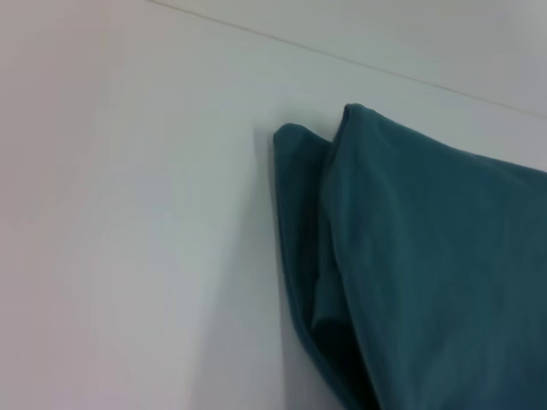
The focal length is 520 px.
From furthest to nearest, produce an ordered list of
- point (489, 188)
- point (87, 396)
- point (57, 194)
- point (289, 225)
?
point (489, 188), point (289, 225), point (57, 194), point (87, 396)

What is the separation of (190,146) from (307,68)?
0.124 metres

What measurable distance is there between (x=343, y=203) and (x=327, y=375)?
0.087m

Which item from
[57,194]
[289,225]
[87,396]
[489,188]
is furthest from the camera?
[489,188]

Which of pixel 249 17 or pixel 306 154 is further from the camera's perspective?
pixel 249 17

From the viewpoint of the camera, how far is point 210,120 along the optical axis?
30.1cm

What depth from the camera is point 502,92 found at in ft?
1.486

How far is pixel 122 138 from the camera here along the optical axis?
27.0 cm

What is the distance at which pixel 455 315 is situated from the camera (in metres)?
0.282

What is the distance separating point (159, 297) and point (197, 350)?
29 mm

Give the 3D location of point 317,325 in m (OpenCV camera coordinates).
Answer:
(0.024, 0.057, 0.252)

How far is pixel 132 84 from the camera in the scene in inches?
11.53

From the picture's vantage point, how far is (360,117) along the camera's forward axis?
31.2 cm

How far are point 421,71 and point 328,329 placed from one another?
0.841ft

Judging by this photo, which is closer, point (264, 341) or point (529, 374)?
point (264, 341)

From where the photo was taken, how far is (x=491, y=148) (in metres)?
0.396

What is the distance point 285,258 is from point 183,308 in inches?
2.37

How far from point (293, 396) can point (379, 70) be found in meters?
0.262

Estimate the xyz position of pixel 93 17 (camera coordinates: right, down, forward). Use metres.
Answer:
(-0.103, -0.113, 0.312)

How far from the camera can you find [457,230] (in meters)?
0.318

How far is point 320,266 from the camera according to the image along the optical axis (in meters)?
0.270

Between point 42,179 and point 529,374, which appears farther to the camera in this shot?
point 529,374

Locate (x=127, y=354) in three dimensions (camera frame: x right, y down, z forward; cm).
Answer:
(-5.7, 6.0, 21.5)
